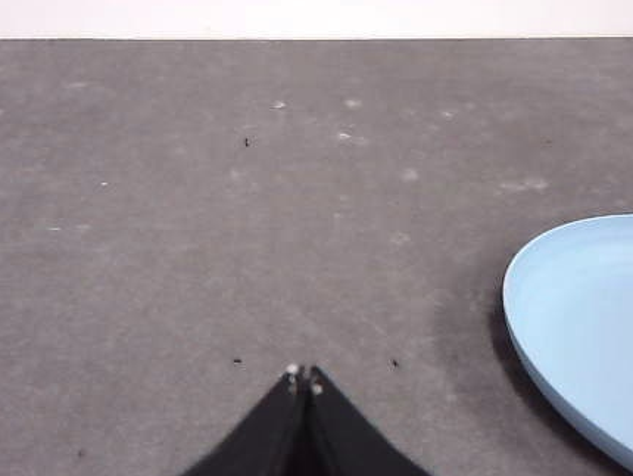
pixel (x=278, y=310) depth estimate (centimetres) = 34.0
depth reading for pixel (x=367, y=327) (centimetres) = 33.1
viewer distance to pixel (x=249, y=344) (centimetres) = 31.7
